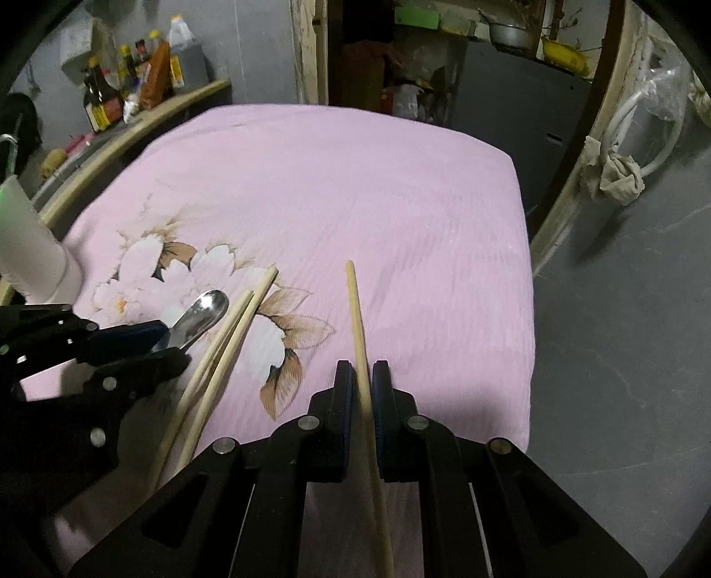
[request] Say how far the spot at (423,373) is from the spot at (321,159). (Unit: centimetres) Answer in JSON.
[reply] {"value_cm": 19.2}
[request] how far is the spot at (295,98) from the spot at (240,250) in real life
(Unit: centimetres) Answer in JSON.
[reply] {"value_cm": 60.1}
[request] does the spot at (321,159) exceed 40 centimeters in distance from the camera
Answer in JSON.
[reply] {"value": false}
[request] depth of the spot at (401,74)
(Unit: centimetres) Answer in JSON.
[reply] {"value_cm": 122.2}
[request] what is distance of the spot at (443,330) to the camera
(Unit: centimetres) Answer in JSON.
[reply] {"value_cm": 13.9}
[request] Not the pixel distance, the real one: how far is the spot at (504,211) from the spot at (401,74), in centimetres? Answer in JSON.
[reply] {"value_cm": 165.3}
